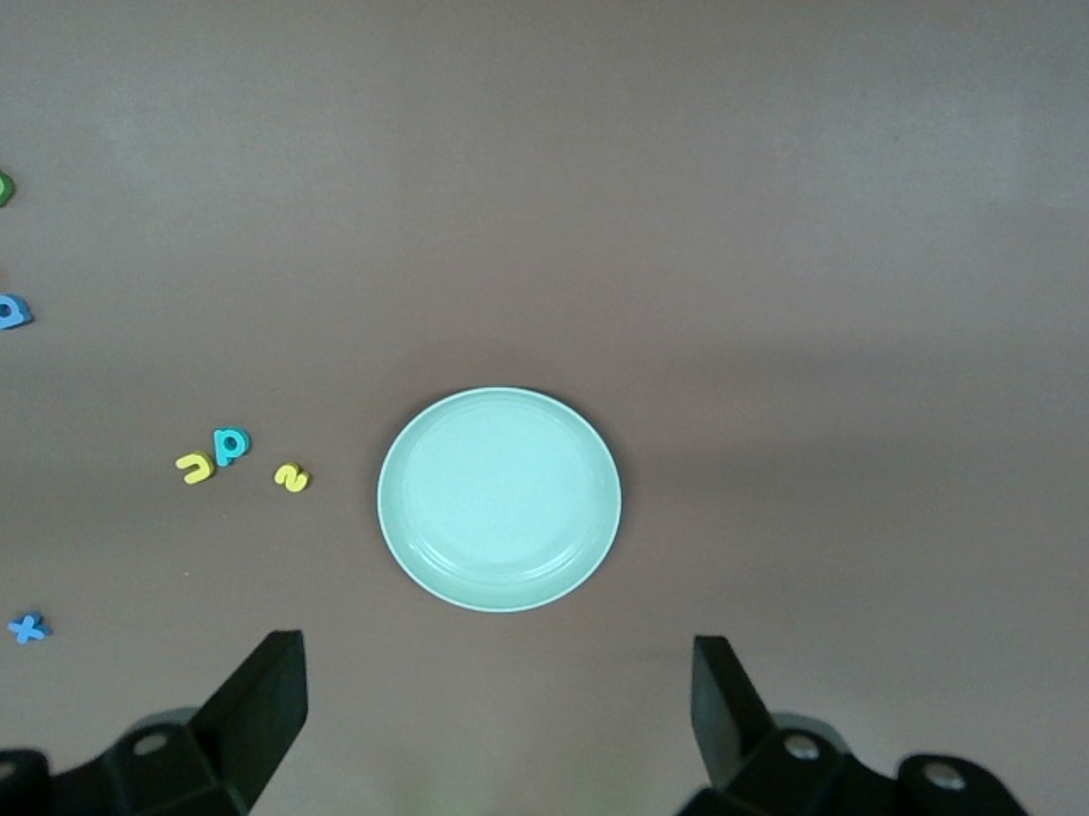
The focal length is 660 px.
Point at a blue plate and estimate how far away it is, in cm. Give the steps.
Location: (497, 483)
Opposite edges: (378, 499), (620, 499)
Apparent size = 620 − 378 = 242 px
Real size ≈ 19.8 cm
Depth = focal length × real size / apparent size = 660 × 19.8 / 242 = 54.0 cm
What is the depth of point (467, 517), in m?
0.56
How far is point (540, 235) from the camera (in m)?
0.51
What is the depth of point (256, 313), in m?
0.51
